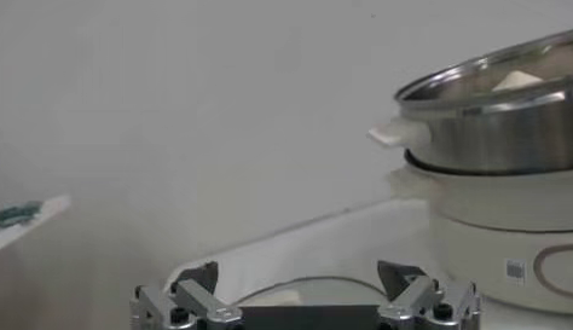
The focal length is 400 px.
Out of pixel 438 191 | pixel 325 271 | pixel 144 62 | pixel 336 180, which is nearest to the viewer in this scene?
pixel 438 191

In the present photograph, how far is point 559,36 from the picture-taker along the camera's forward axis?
1.657 ft

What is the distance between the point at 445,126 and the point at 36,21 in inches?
26.32

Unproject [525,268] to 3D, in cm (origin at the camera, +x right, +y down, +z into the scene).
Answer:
(21.4, 9.3, 35.6)

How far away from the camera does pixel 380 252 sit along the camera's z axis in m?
0.574

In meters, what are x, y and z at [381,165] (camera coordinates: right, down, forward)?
(0.176, 0.000, 0.741)

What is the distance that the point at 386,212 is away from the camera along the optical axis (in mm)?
695

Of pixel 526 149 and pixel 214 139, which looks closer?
pixel 526 149

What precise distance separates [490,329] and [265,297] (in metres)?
0.283

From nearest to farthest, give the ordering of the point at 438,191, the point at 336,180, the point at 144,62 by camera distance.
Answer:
the point at 438,191, the point at 144,62, the point at 336,180

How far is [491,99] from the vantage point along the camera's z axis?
0.322 meters

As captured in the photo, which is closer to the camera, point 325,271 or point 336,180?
point 325,271

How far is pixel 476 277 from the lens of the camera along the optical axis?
0.403 meters

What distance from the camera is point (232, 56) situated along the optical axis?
0.685 meters

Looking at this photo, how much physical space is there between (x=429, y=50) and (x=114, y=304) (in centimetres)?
77.0

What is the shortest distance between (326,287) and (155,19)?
0.510 m

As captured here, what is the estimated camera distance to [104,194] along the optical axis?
73.1cm

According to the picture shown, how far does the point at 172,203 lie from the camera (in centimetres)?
74.1

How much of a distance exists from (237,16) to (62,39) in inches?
11.83

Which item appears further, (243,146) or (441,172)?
(243,146)

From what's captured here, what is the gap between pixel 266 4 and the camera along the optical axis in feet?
2.194

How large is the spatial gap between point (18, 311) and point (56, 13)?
0.584 metres

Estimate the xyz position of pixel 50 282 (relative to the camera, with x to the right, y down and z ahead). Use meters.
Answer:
(-0.470, 0.233, 0.768)
